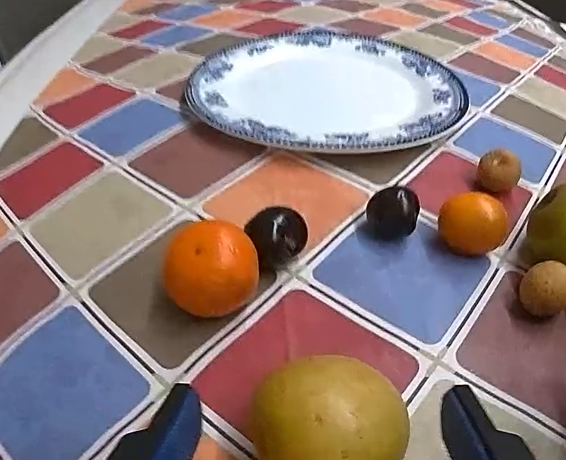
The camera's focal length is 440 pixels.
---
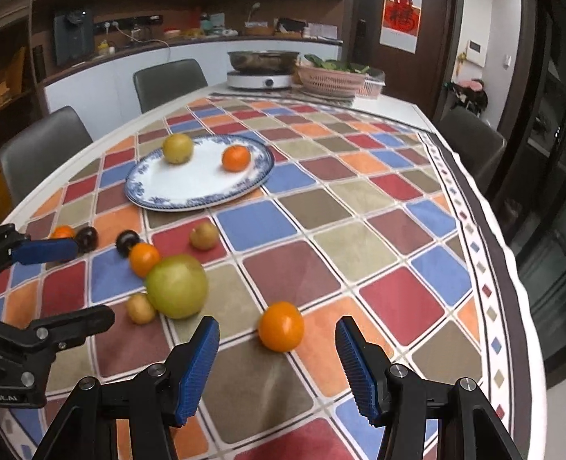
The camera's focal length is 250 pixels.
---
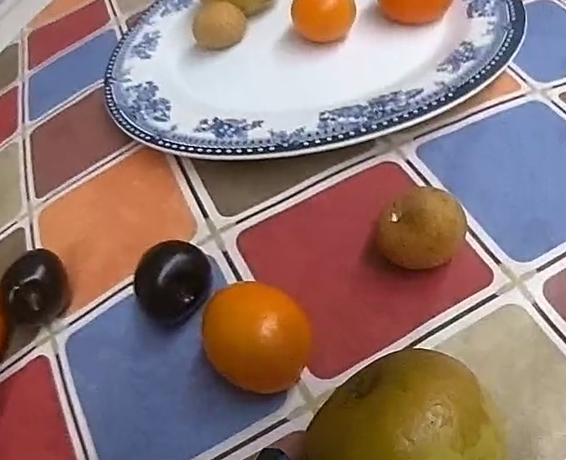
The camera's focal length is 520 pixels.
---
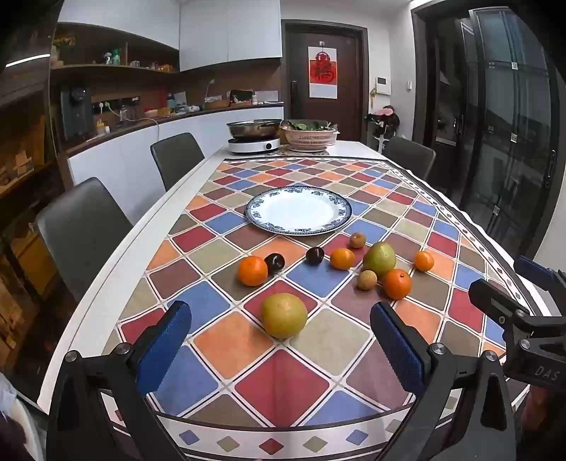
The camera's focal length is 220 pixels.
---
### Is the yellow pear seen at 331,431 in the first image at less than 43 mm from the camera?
No.

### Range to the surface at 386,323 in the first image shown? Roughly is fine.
179 mm.

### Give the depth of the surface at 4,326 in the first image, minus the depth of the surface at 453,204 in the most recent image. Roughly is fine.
-313 mm.

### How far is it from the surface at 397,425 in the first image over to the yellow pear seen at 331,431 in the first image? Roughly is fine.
22 mm.

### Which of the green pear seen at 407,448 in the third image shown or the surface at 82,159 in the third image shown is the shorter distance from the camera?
The green pear seen at 407,448 in the third image shown.

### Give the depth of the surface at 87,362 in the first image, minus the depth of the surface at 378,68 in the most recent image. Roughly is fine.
-1520 mm.

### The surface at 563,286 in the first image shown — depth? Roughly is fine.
166 mm.

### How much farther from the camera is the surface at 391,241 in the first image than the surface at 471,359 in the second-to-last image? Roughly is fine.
70 mm.

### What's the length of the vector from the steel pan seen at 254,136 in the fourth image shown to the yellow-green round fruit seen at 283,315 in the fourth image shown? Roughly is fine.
877 mm.

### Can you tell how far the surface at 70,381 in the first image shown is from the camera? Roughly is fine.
160 mm.

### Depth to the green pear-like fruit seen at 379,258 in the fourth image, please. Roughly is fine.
266 mm.

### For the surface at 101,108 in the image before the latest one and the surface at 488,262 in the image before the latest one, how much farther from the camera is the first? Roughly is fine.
105 mm.

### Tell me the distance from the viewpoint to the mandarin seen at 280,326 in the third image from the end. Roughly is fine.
155 mm.

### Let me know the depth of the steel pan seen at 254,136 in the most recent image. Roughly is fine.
885 mm.

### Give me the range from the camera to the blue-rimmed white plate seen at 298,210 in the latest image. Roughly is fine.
453 mm.

